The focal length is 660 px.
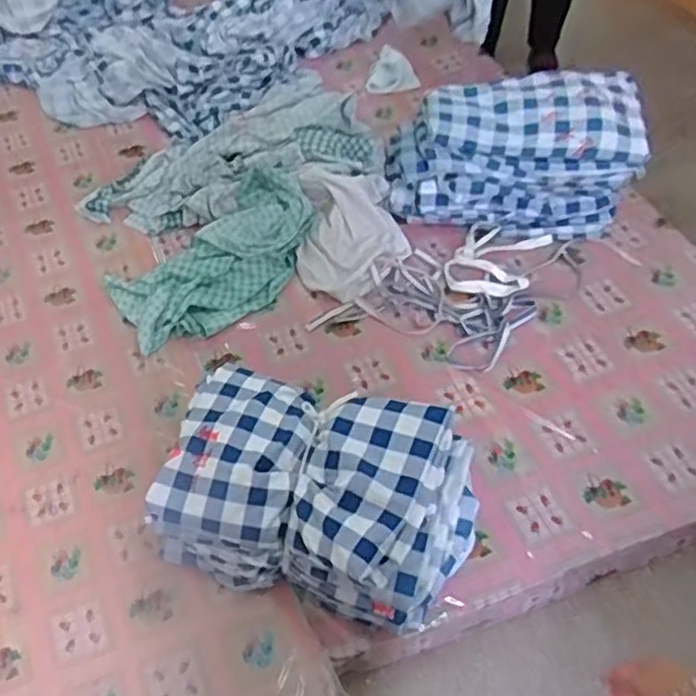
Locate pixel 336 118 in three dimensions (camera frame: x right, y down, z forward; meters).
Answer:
(-0.054, -0.641, 2.005)

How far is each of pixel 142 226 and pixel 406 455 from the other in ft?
3.528

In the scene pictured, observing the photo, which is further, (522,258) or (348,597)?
(522,258)

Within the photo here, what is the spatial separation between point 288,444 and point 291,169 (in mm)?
891

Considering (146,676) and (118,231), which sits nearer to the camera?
(146,676)

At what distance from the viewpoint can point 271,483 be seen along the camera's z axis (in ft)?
3.492

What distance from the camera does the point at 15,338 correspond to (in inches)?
59.71

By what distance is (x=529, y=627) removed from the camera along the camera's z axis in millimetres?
1408

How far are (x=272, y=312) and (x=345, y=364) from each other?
229mm

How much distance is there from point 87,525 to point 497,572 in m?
0.795

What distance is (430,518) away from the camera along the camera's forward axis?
1063mm

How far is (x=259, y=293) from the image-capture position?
1.606m

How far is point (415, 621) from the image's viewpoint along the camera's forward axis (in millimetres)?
1140

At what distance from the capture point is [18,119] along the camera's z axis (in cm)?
205.0

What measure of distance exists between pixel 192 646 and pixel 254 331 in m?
0.741

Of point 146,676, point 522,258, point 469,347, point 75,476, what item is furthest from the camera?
point 522,258

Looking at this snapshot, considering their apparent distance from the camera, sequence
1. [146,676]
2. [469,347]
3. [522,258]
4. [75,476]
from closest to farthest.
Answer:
[146,676], [75,476], [469,347], [522,258]

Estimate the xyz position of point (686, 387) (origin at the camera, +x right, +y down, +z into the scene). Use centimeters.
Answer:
(69.0, 9.7, 151.7)

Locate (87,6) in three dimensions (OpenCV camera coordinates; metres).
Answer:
(-0.897, -1.143, 2.288)

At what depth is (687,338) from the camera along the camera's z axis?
1614 millimetres

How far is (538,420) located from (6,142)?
1728 millimetres

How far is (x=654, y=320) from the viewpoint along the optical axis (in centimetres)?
164.3

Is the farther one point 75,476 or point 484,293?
point 484,293
